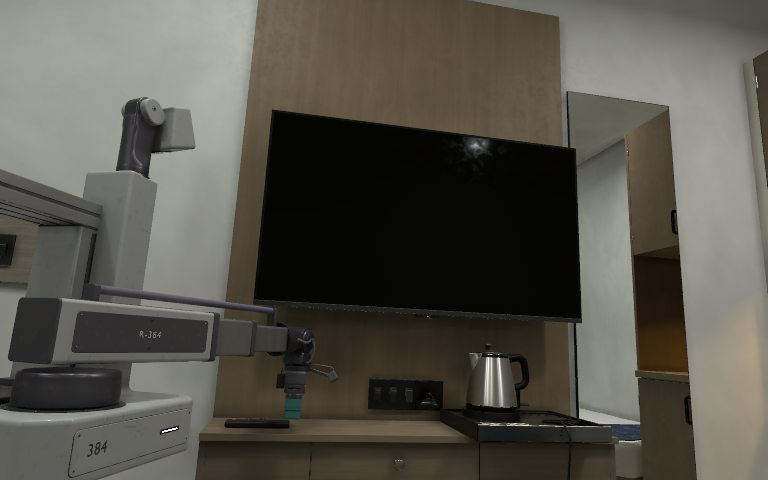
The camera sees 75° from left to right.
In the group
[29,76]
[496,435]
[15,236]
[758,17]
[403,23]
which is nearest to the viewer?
[496,435]

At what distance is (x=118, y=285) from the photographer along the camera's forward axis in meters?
0.939

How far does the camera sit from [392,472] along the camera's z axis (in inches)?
50.35

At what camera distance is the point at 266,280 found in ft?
4.617

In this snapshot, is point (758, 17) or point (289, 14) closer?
point (289, 14)

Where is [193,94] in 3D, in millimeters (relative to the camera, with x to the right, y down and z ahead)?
(-618, -472, 1615)

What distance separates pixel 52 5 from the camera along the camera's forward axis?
1.580 m

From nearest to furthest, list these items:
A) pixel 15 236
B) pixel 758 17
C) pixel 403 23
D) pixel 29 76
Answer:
pixel 15 236, pixel 29 76, pixel 403 23, pixel 758 17

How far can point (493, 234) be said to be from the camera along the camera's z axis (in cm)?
157.1

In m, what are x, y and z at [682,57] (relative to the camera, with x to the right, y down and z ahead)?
(1.227, -0.750, 2.045)

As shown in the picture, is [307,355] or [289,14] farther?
[289,14]

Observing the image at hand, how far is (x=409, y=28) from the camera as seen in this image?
179.0cm

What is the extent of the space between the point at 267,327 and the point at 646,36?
190.2 cm

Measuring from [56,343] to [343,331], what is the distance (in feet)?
3.011

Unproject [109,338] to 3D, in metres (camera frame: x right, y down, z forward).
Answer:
(-0.426, 0.153, 0.772)

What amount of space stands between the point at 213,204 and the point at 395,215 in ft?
1.879

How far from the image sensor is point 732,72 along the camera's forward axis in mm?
2082

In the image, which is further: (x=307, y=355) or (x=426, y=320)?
(x=426, y=320)

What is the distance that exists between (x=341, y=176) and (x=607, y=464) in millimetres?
1123

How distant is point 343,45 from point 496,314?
1.044 metres

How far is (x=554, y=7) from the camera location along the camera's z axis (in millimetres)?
1965

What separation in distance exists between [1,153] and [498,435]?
1616 millimetres

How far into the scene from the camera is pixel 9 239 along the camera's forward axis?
1.406 m
